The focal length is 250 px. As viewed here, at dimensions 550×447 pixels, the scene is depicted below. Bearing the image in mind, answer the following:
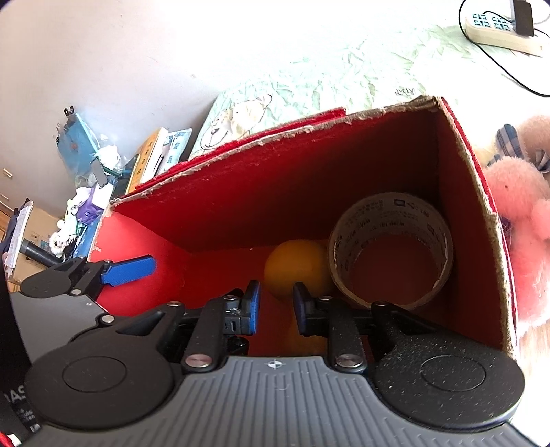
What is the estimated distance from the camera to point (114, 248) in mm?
223

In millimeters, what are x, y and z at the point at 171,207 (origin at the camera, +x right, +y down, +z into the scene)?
(-93, -14, 215)

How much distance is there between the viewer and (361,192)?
0.169 m

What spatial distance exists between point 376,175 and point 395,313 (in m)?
0.097

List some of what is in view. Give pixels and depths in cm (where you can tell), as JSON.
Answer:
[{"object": "tape roll", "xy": [392, 220], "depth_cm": 18.6}, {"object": "bed", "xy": [343, 69], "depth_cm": 37.0}, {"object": "ball", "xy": [295, 268], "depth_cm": 18.0}, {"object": "box", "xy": [474, 179], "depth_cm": 7.1}, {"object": "power strip", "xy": [498, 31]}]

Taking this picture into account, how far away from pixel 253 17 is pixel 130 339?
0.560m

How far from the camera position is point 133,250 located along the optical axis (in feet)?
0.801

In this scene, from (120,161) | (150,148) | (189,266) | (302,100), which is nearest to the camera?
(189,266)

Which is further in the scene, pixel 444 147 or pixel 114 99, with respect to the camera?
pixel 114 99

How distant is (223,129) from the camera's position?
0.448 metres

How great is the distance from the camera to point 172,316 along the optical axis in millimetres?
78

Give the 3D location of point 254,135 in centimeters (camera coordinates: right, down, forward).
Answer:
(-1.3, -5.2, 14.6)

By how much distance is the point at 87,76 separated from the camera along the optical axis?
0.484 metres

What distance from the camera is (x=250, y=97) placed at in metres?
0.467

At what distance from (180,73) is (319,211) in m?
0.547

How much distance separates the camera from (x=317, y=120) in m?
0.128

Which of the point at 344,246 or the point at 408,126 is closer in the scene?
the point at 408,126

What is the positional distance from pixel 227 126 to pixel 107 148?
0.490m
